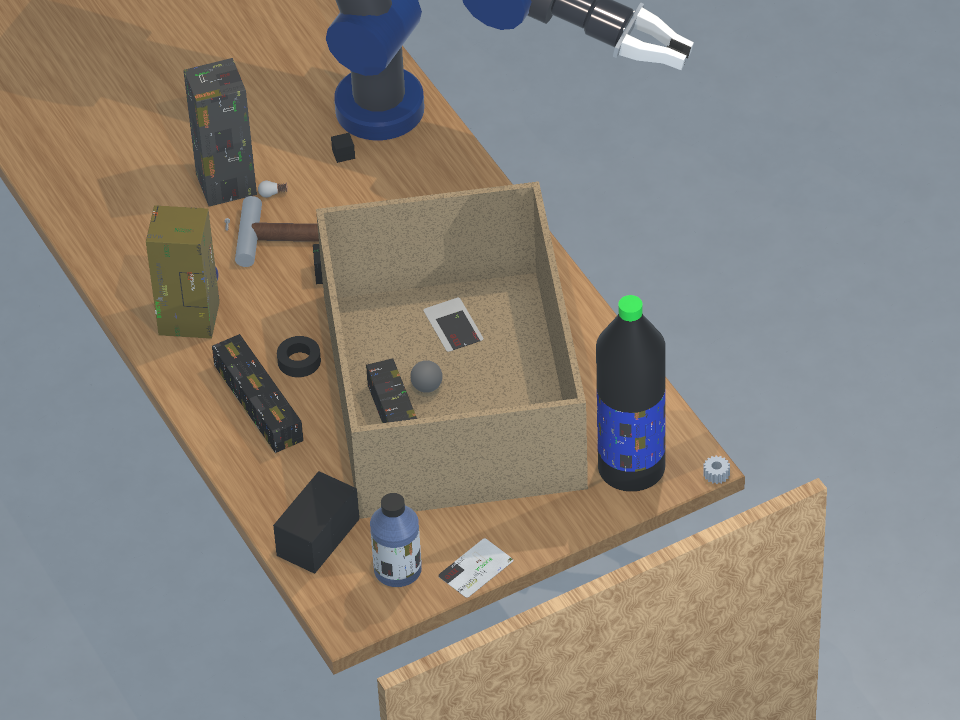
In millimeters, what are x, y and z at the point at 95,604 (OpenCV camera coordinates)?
(-573, 364, 5921)

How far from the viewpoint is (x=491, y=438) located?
5.067m

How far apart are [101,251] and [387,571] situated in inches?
28.64

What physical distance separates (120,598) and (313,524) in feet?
3.075

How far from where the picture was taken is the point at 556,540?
16.769 feet

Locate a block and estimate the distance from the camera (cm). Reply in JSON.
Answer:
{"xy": [343, 147], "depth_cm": 556.7}

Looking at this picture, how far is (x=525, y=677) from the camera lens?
4.907 metres

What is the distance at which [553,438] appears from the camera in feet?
16.678

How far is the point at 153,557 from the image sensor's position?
5978mm

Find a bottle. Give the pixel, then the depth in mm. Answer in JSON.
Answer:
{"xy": [631, 399], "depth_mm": 5028}

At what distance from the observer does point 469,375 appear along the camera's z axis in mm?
5303

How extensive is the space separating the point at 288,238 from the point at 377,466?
514 mm

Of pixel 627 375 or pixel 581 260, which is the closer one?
pixel 627 375

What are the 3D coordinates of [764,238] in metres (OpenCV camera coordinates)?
(0.457, -0.195, 6.381)

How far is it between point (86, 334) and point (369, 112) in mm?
888

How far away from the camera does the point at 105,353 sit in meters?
6.260

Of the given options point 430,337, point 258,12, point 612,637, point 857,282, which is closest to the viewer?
point 612,637

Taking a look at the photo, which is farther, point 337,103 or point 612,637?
point 337,103

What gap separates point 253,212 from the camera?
5.489 metres
